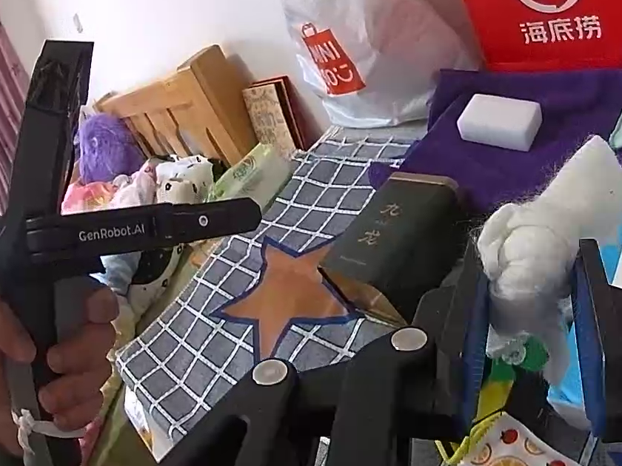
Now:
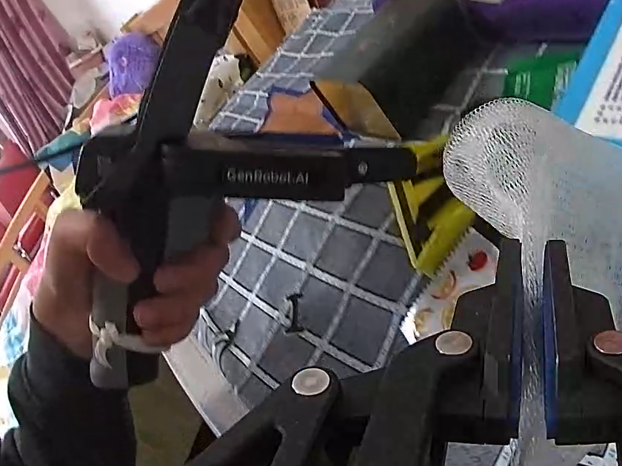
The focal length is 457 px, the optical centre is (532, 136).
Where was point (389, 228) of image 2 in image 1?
hidden
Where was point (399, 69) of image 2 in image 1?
[407, 268]
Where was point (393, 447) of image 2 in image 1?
on the gripper
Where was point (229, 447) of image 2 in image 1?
on the gripper
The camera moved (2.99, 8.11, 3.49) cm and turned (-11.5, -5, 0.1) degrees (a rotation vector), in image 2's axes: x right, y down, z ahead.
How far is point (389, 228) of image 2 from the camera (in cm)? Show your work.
Match in image 1: hidden, so can't triangulate
Depth ≈ 27.5 cm
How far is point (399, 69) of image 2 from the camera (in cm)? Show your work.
Match in image 1: (407, 268)
Lens distortion: too large to triangulate
Depth ≈ 31.5 cm
